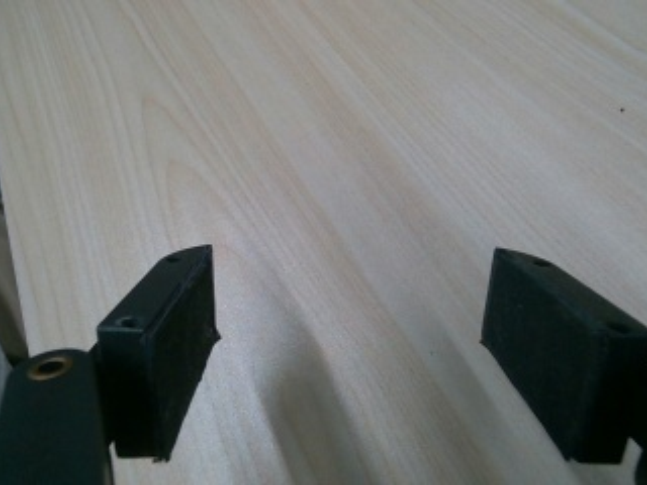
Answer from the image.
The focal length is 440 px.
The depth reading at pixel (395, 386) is 11.5 cm.
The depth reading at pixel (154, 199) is 15.6 cm.
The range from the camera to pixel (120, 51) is 20.0 cm.
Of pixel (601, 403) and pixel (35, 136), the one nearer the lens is pixel (601, 403).
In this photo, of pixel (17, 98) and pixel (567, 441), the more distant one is pixel (17, 98).
